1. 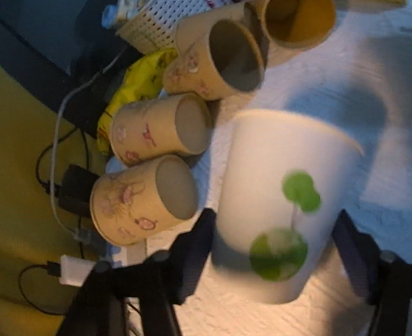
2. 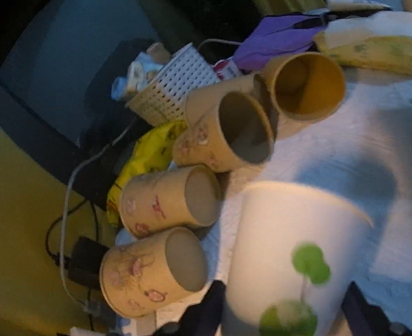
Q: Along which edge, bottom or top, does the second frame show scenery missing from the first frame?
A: Top.
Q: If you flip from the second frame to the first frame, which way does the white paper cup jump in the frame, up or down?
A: Up.
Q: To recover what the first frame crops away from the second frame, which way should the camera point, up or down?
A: Up.
